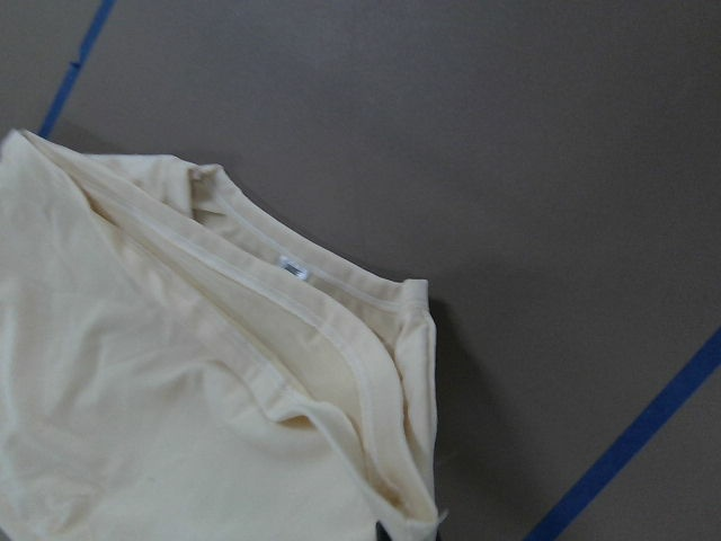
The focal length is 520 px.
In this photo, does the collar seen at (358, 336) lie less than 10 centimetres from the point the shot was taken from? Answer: no
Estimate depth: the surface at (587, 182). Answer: Around 24.4 centimetres.
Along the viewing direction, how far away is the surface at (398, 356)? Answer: About 23.2 centimetres from the camera.
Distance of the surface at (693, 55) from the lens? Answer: Depth: 22.9 centimetres.
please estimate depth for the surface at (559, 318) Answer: About 25.0 centimetres from the camera.
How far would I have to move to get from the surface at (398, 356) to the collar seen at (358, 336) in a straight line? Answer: Somewhere around 2.0 centimetres.
